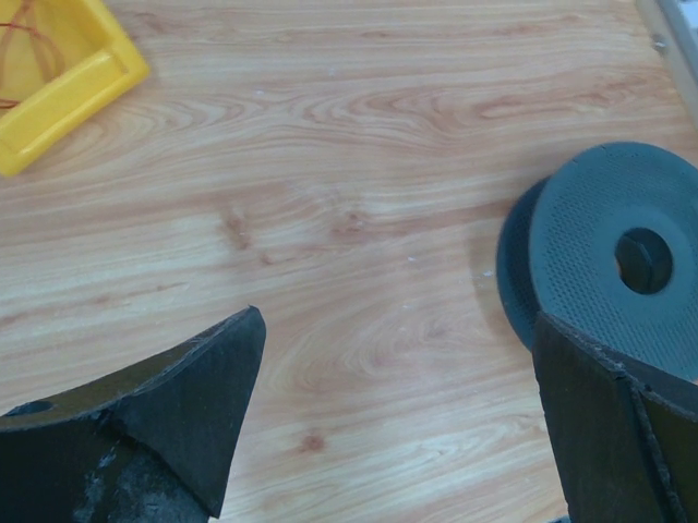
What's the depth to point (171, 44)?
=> 0.391m.
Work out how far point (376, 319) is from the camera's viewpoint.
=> 0.375m.
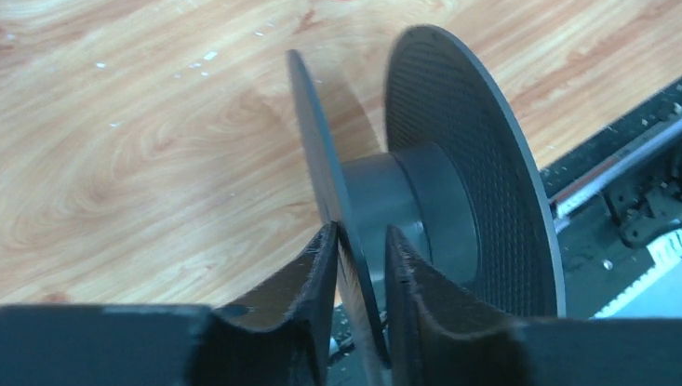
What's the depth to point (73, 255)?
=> 0.282m.
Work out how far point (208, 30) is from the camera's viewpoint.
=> 0.287m.
